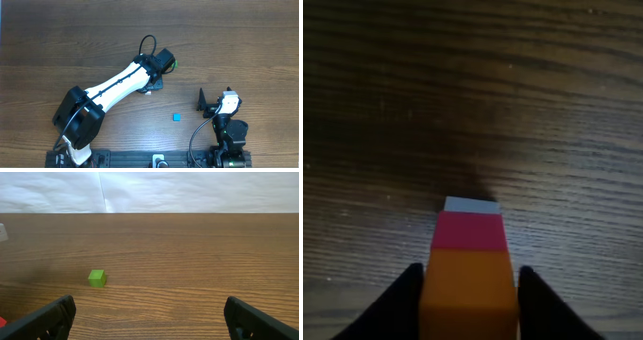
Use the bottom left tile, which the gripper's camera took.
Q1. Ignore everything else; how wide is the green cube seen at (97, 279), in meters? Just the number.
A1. 0.037

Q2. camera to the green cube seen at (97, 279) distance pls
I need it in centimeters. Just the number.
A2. 31.4

